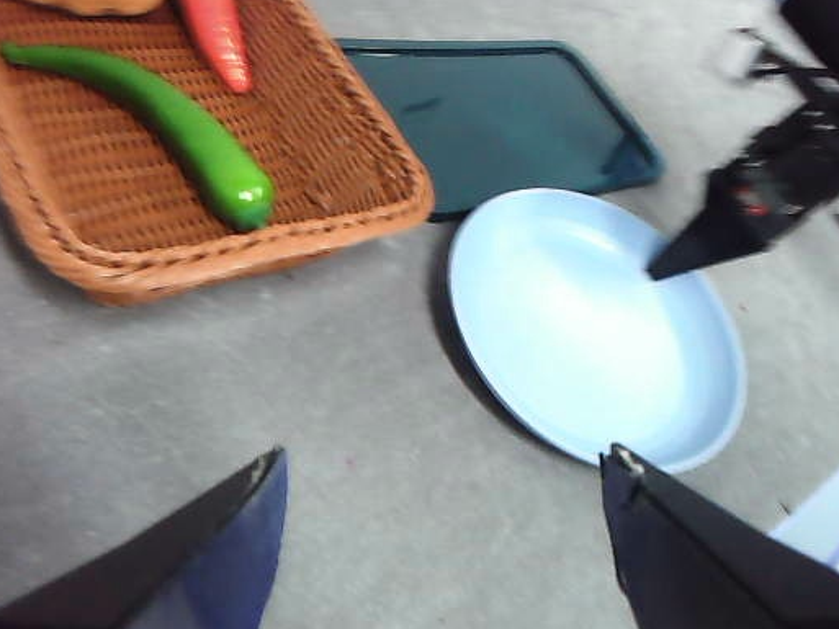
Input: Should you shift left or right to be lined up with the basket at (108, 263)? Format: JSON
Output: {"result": "left"}
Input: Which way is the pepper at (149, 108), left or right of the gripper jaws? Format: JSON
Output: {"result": "left"}
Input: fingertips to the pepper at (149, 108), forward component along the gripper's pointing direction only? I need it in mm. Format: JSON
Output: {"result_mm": 281}
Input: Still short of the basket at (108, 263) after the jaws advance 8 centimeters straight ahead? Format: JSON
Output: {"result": true}
